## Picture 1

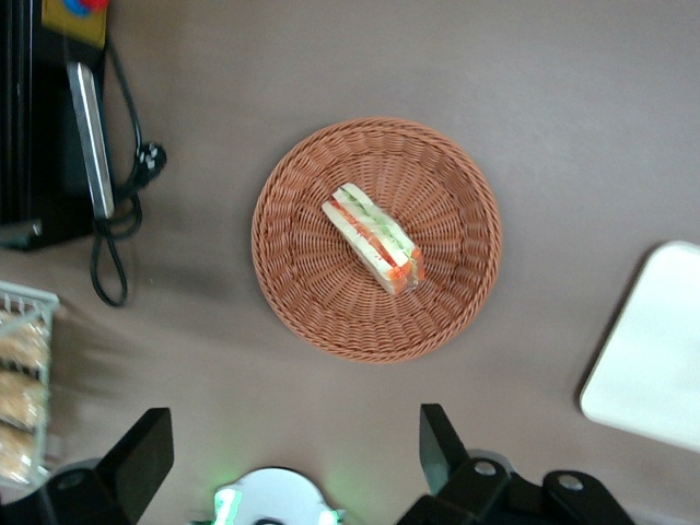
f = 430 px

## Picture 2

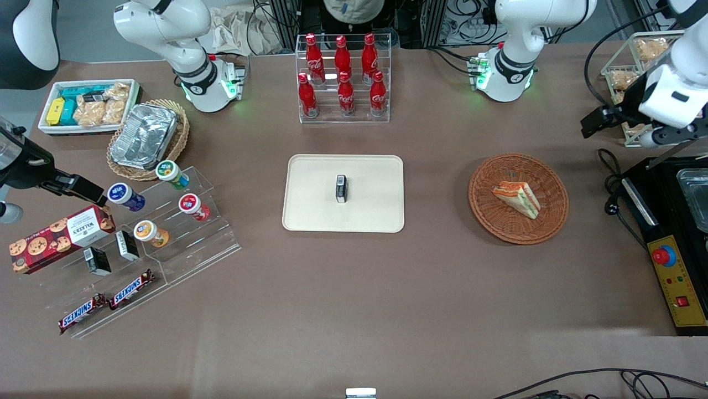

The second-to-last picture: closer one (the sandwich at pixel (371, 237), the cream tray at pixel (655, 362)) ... The sandwich
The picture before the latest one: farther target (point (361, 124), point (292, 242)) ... Point (292, 242)
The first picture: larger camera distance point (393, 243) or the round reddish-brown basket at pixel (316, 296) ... The round reddish-brown basket at pixel (316, 296)
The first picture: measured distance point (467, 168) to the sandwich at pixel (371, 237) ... 134 mm
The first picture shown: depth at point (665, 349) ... 569 mm
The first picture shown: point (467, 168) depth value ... 467 mm
